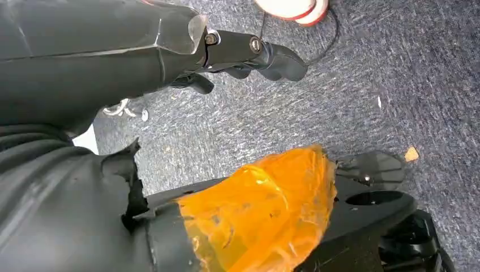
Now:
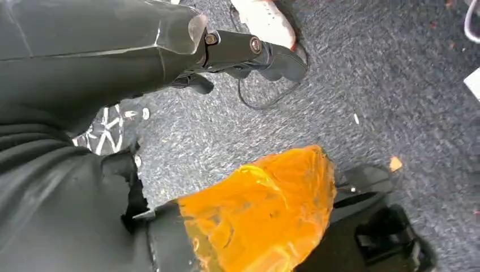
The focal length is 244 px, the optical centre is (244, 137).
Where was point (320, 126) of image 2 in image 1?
[338, 104]
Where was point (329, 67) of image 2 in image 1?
[360, 41]
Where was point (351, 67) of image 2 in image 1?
[385, 44]
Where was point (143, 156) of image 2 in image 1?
[150, 110]
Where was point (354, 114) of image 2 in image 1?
[378, 97]
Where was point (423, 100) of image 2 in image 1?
[459, 91]
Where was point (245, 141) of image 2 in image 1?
[257, 109]
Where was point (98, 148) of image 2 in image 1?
hidden
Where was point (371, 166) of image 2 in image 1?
[384, 154]
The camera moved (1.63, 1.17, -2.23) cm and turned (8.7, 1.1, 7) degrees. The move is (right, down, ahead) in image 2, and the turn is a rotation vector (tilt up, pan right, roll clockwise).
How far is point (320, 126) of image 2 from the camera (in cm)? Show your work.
In image 1: (338, 104)
Lens distortion: small
With the camera's turn undone = (338, 104) rotated by (-8.7, -1.1, -7) degrees = (329, 131)
Shift in x = 329 − 320 = 9 px, too small to triangulate
Estimated depth ≈ 59.3 cm
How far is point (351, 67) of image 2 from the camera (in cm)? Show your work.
In image 1: (385, 44)
Lens distortion: small
With the camera's turn undone = (385, 44) rotated by (-8.7, -1.1, -7) degrees = (363, 70)
Shift in x = 363 − 351 = 12 px
Pixels from centre = 363 − 244 = 119 px
Depth = (focal length × move right − pixels from centre × move ahead) / shift = (244 × 1.63 − 119 × (-2.23)) / 12 = (397.72 − (-265.37)) / 12 = 663.09 / 12 = 55.3 cm
